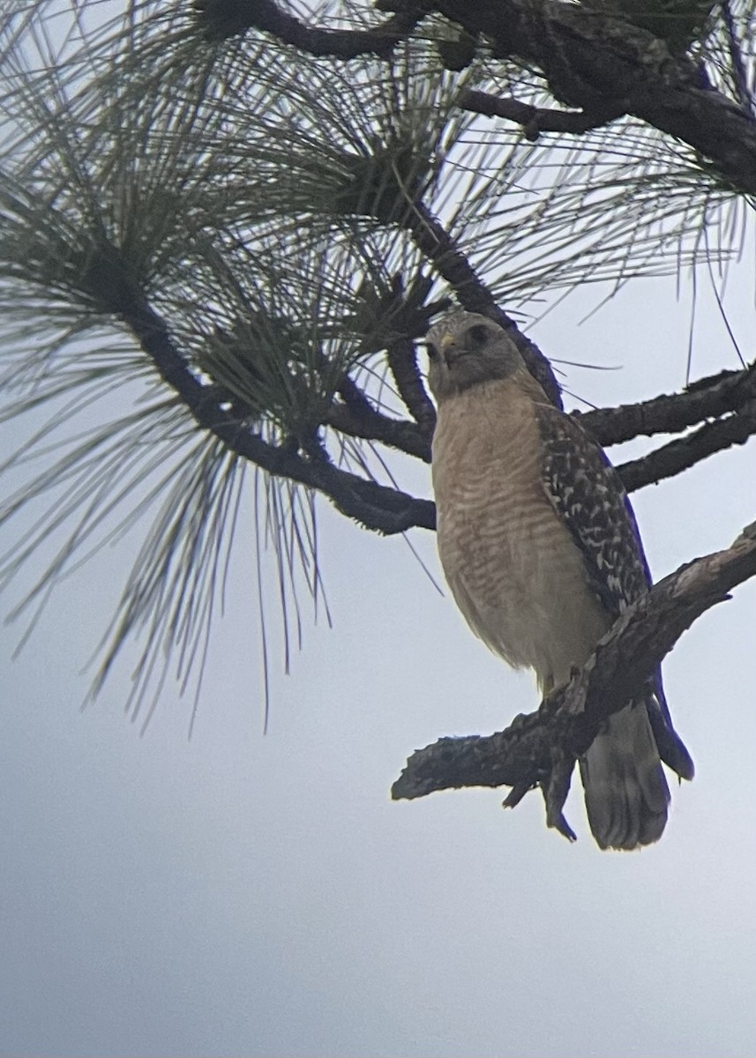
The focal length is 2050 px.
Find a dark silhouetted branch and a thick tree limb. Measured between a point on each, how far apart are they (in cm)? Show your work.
Dark silhouetted branch: pixel (537, 115), depth ≈ 145.9 cm
Thick tree limb: pixel (585, 694), depth ≈ 161.4 cm
Gap in the image plane ≈ 42.8 cm
Depth gap = 161.4 − 145.9 = 15.5 cm
Straight-line distance = √(gap in the image plane² + depth gap²) = √(42.8² + 15.5²) = 45.5 cm
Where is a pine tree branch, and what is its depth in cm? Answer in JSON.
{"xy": [233, 418], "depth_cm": 154.5}
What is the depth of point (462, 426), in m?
1.890
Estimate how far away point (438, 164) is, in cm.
157.7
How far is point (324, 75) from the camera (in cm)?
156.6
